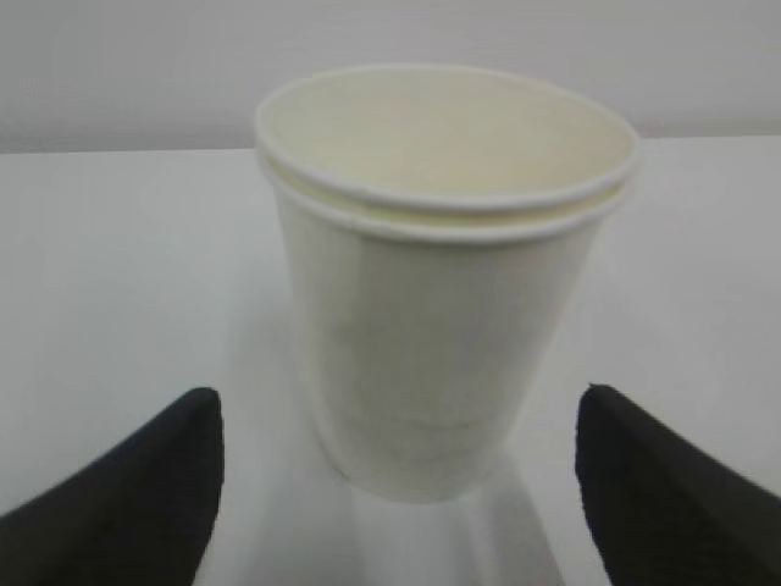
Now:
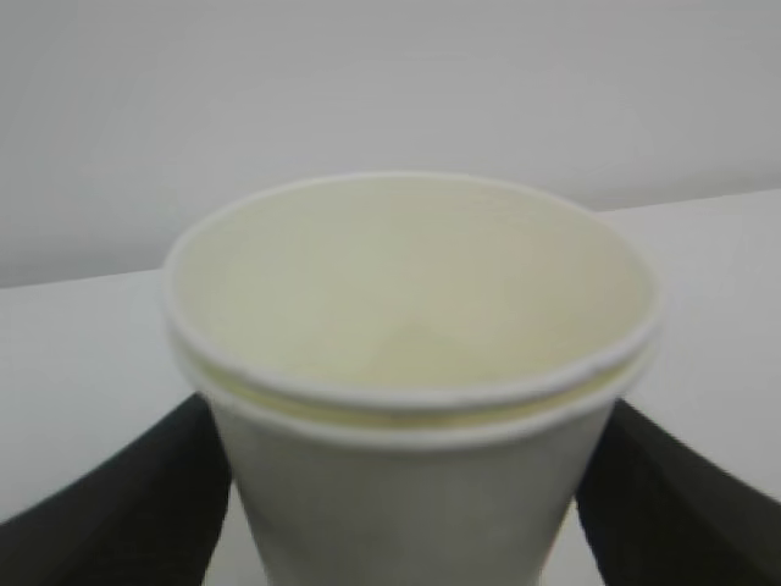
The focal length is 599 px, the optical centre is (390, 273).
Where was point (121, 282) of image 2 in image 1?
[230, 157]
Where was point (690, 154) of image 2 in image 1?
[740, 94]
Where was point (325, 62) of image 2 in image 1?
out of view
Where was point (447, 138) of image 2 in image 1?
[515, 58]
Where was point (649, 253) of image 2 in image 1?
[687, 174]
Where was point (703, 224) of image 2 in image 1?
[742, 156]
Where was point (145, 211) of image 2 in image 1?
[250, 102]
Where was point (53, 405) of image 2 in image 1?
[189, 234]
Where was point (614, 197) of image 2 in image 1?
[663, 128]
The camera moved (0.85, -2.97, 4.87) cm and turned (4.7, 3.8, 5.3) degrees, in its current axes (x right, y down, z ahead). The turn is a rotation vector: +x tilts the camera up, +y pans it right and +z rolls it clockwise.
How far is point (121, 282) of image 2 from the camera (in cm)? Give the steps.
Match in image 1: (230, 157)
Lens distortion: small
With the camera's turn undone = (230, 157) rotated by (-4.7, -3.8, -5.3) degrees = (181, 223)
Disparity in x = 181 − 121 = 60 px
Pixels from centre = 181 − 390 = -209 px
Depth = (focal length × move right − pixels from centre × move ahead) / disparity = (599 × 0.85 − (-209) × 4.87) / 60 = (509.15 − (-1017.83)) / 60 = 1526.98 / 60 = 25.4 cm
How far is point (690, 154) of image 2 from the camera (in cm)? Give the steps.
Match in image 1: (740, 94)
Lens distortion: small
With the camera's turn undone = (740, 94) rotated by (-4.7, -3.8, -5.3) degrees = (667, 124)
Disparity in y = 124 − 154 = -30 px
Pixels from centre = 124 − 273 = -149 px
Depth = (focal length × move down − pixels from centre × move ahead) / disparity = (599 × (-2.97) − (-149) × 4.87) / (-30) = (-1779.03 − (-725.63)) / (-30) = -1053.4 / (-30) = 35.1 cm
